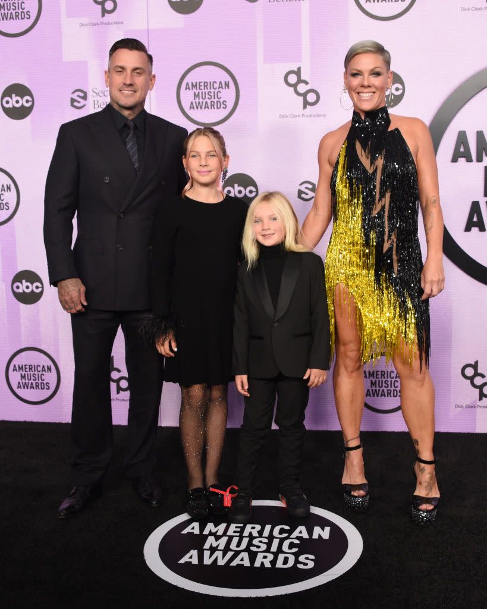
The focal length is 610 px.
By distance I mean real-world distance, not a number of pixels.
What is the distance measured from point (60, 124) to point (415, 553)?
10.1 ft

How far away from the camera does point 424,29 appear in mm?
3359

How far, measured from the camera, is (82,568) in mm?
2076

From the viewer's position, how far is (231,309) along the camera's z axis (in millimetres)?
2438

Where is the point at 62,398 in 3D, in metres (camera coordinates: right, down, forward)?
(-1.16, 0.60, 3.90)

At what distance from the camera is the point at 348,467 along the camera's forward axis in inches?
100

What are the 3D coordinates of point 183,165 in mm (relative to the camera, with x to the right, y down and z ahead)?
(-265, -614, 2697)

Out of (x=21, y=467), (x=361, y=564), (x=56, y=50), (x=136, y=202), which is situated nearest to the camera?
(x=361, y=564)

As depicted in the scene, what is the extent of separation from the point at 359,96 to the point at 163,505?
1835 mm

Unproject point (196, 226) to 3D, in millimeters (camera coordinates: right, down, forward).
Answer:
(-182, -304, 2371)

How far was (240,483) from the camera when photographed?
246cm

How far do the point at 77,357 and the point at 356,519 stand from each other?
52.2 inches

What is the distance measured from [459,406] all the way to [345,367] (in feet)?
4.64

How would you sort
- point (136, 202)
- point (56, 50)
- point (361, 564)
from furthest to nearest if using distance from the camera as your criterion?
point (56, 50) → point (136, 202) → point (361, 564)

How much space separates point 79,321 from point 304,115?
181 centimetres

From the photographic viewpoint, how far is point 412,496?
2.61 metres

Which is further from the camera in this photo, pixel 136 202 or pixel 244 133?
pixel 244 133

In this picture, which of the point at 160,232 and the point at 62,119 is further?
the point at 62,119

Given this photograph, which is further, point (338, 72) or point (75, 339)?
point (338, 72)

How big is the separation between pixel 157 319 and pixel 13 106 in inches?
83.6

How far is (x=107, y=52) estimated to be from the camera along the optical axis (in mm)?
3594

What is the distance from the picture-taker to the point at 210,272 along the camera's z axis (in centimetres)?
239

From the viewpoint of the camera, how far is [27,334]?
3.89 m
